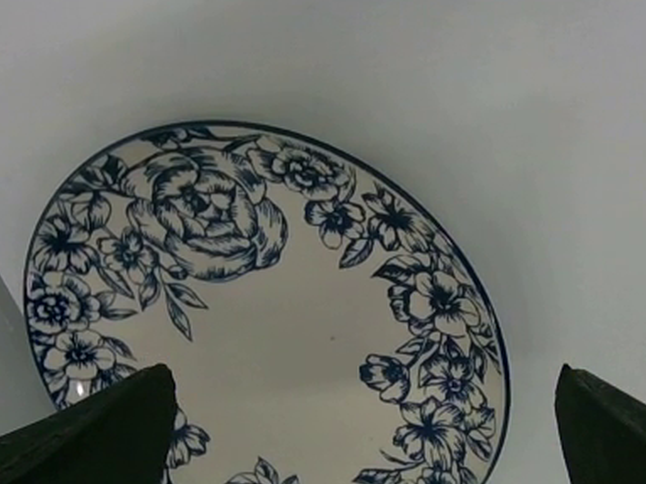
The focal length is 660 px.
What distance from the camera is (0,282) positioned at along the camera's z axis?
14.46 inches

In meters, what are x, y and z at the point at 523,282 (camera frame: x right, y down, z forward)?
(0.079, 0.016, 0.254)

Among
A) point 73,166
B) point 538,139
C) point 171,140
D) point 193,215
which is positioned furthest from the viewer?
point 73,166

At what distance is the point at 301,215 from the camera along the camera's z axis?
26.4 cm

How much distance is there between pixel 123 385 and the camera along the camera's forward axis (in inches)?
5.19

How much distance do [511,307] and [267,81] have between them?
0.424 ft

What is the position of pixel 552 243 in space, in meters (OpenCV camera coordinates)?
(0.087, 0.000, 0.244)

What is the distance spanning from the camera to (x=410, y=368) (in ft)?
0.903

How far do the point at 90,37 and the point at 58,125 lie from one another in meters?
0.042

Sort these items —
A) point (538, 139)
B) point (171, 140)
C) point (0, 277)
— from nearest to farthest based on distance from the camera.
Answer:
1. point (538, 139)
2. point (171, 140)
3. point (0, 277)

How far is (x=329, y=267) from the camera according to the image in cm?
26.9

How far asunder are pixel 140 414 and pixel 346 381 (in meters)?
0.165

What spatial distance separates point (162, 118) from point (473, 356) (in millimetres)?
157

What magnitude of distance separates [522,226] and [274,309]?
0.110 metres

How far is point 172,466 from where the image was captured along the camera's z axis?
0.335m

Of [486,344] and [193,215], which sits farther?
[193,215]

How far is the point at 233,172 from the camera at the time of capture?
0.863ft

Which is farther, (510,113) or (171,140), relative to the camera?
(171,140)

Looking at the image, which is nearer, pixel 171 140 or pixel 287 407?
pixel 171 140

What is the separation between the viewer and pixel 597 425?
0.114 metres

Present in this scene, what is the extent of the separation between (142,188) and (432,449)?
16.5 cm

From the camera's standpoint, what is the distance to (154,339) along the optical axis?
312mm

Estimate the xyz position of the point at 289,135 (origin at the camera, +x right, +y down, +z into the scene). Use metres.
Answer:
(-0.011, -0.037, 0.236)
